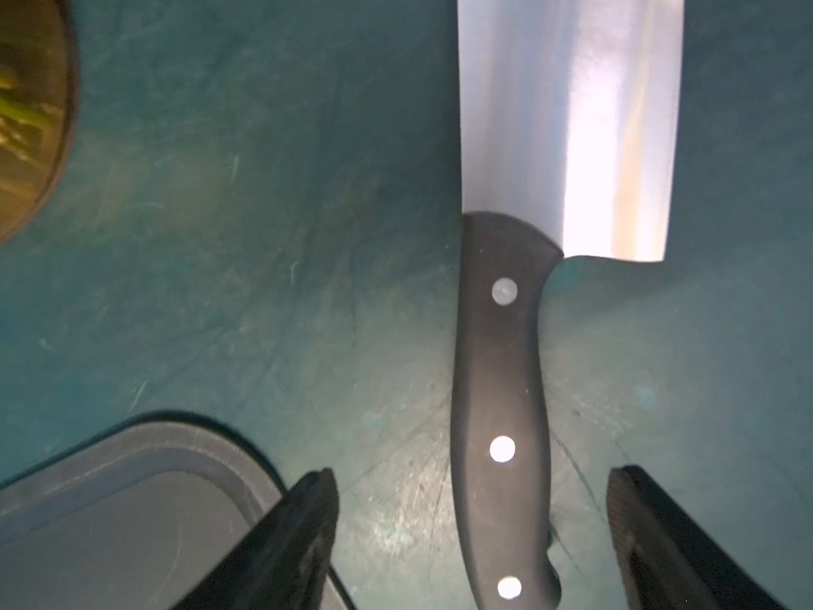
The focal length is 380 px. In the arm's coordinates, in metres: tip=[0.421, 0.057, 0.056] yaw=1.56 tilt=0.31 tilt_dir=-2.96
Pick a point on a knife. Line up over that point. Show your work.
Knife: pixel (499, 405)
Where the gripper would land: (483, 447)
Error right in the image ≈ 0.005 m
Error up in the image ≈ 0.013 m
Image right, in the arm's axes = (cos(yaw), sin(yaw)) = (cos(1.56), sin(1.56)) = (0.011, 1.000)
Image up, in the arm's axes = (-sin(yaw), cos(yaw)) = (-1.000, 0.011)
Move = error right · image right + error up · image up = 0.005 · (0.011, 1.000) + 0.013 · (-1.000, 0.011) = (-0.013, 0.005) m
Goal = tip + move = (0.421, 0.057) + (-0.013, 0.005) = (0.408, 0.062) m
Distance to move = √((-0.013)² + 0.005²) = 0.014 m
Lined up already (within 0.02 m)? 0.014 < 0.02, so yes
